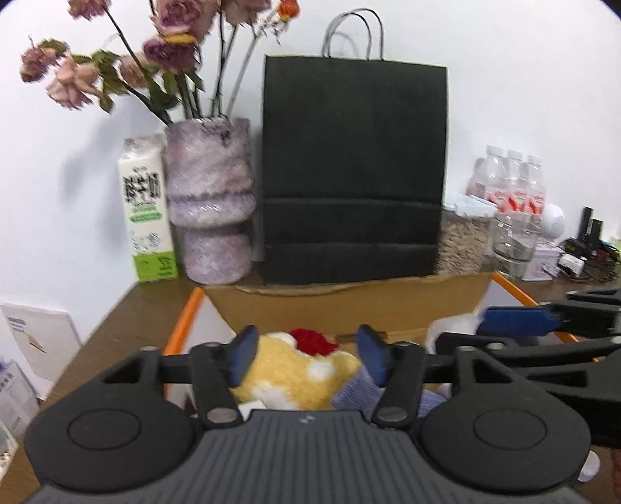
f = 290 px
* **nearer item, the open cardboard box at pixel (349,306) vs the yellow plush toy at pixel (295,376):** The yellow plush toy.
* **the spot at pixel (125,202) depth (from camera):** 38.0 centimeters.
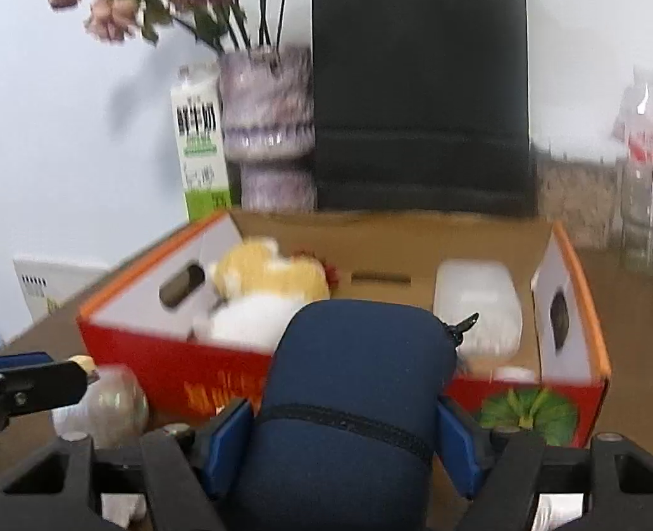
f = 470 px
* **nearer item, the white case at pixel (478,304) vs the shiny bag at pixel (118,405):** The shiny bag.
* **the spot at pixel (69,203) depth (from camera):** 97.0 centimeters.
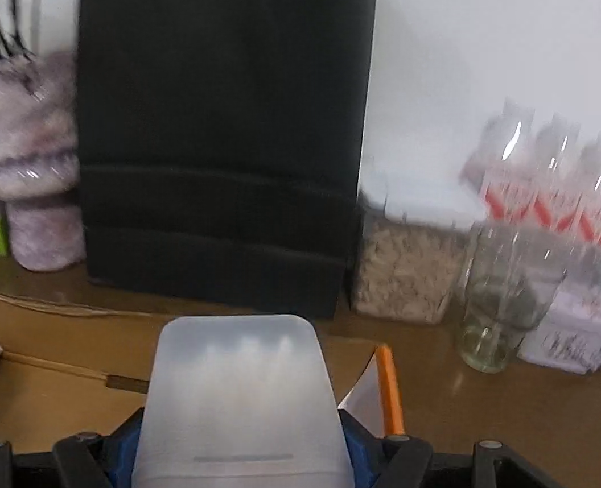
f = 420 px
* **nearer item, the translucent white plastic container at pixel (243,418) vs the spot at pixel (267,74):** The translucent white plastic container at pixel (243,418).
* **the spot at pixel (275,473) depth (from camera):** 8.6 centimeters.
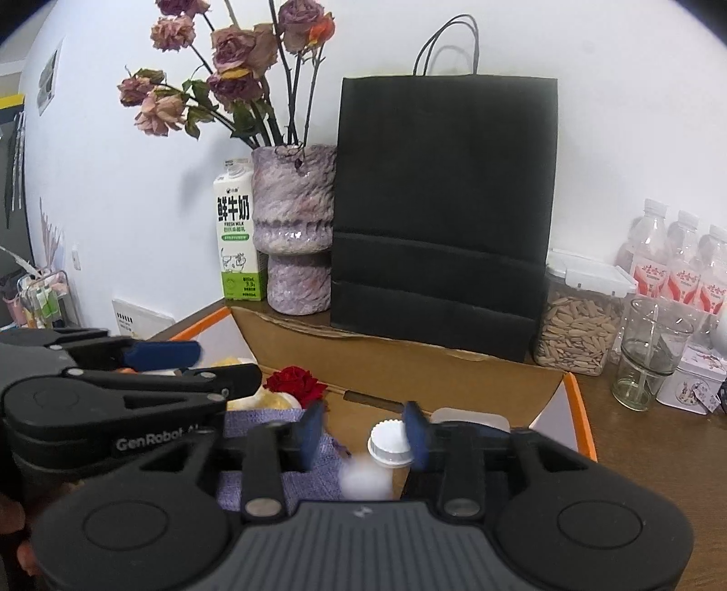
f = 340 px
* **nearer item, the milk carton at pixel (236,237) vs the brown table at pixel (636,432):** The brown table.
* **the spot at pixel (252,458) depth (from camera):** 7.5 centimeters.
